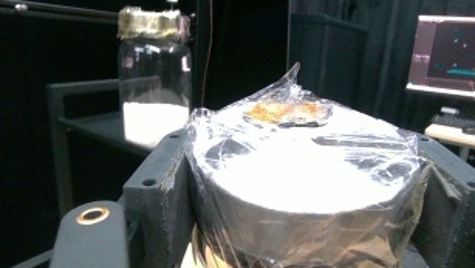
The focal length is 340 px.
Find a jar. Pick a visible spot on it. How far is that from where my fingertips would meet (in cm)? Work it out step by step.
Where the fingertips would meet: pixel (292, 146), depth ≈ 11.2 cm
Jar: pixel (155, 78), depth ≈ 25.2 cm
Ahead = object depth - fingertip depth = 25.2 - 11.2 = 14.0 cm
Right of the fingertips ≈ -9.2 cm
Down from the fingertips ≈ -4.3 cm
Distance = sqrt(ahead^2 + right^2 + down^2) = sqrt(14.0^2 + (-9.2)^2 + (-4.3)^2) = 17.3 cm
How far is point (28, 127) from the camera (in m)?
1.032
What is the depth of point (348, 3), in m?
2.102
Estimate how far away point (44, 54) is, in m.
1.027
